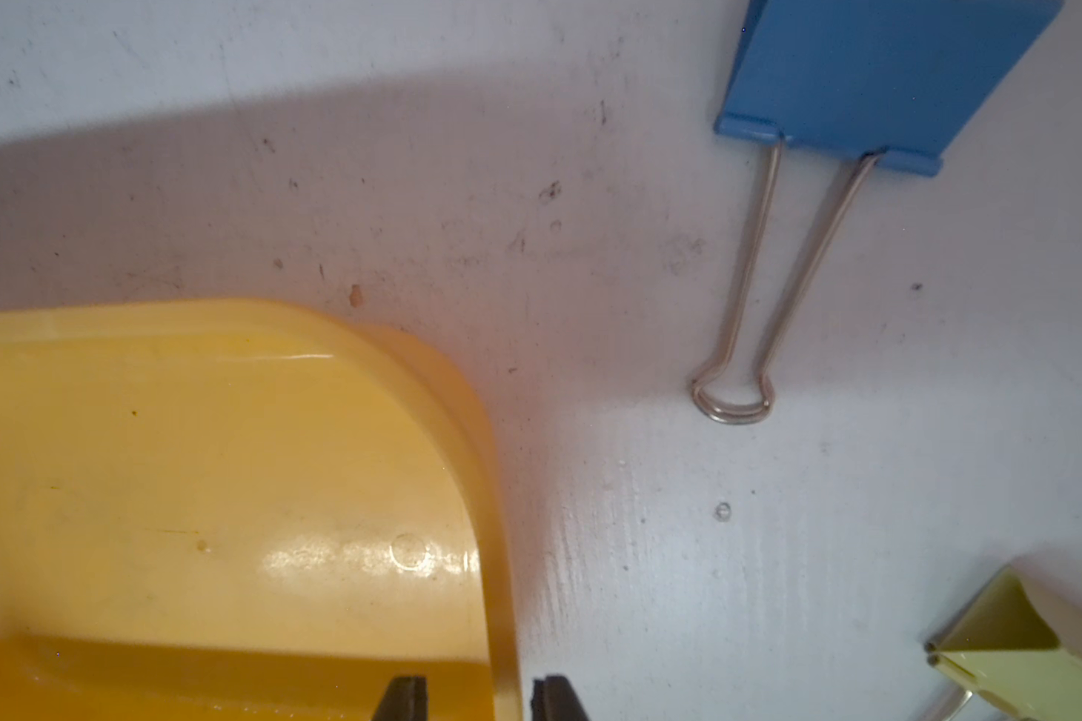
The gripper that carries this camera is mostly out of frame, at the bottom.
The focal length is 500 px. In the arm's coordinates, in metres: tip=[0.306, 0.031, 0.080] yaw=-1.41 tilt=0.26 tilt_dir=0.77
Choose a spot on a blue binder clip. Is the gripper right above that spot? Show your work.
Blue binder clip: pixel (871, 64)
Where the gripper would land: (504, 670)
Offset right in the picture ~ 0.072 m
Offset up in the picture ~ 0.116 m
Picture right, in the arm's axes = (cos(yaw), sin(yaw)) = (cos(-1.41), sin(-1.41)) = (0.160, -0.987)
Picture up, in the arm's axes = (-sin(yaw), cos(yaw)) = (0.987, 0.160)
Move = offset right * picture right + offset up * picture up = 0.072 * (0.160, -0.987) + 0.116 * (0.987, 0.160) = (0.126, -0.053) m
New position = tip + move = (0.306, 0.031) + (0.126, -0.053) = (0.432, -0.022) m
Length of the move = sqrt(0.126**2 + (-0.053)**2) = 0.137 m
Lined up (within 0.02 m)? 0.137 >= 0.02, so no
